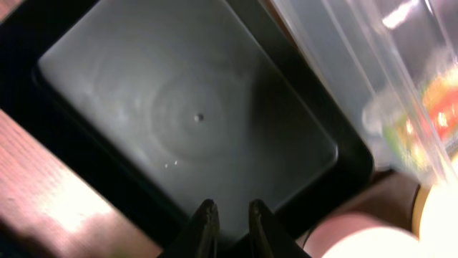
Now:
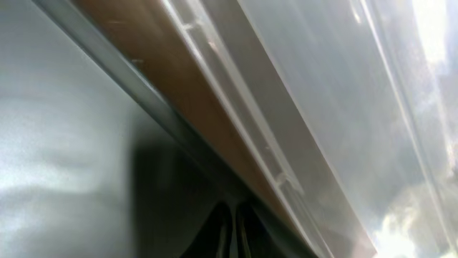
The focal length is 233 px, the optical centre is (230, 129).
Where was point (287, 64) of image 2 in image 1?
out of view
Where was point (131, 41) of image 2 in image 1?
out of view
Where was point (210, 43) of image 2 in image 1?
out of view
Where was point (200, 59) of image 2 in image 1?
out of view
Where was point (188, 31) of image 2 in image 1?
out of view
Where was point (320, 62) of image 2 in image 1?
out of view
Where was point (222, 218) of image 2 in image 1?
on the gripper
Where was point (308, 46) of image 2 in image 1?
out of view
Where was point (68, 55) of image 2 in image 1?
out of view
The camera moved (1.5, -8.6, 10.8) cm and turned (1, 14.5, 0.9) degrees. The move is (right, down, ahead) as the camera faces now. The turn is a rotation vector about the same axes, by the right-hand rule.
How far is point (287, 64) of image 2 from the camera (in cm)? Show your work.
Same point in image 1: out of view, so can't triangulate
Estimated depth ≈ 11.3 cm
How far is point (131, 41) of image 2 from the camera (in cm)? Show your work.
Same point in image 1: out of view, so can't triangulate
Estimated depth ≈ 8.8 cm
